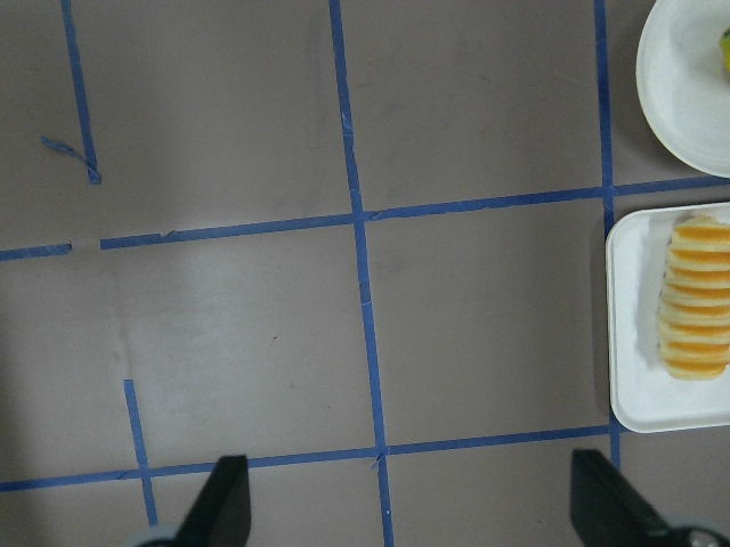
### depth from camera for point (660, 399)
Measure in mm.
529 millimeters

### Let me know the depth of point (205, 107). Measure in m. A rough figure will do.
0.49 meters

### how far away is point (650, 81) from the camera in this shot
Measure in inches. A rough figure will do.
19 inches

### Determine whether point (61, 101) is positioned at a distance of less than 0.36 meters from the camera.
No

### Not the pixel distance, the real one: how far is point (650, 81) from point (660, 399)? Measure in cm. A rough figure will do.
31 centimeters

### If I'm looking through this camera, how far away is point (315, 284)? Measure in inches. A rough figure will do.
20 inches

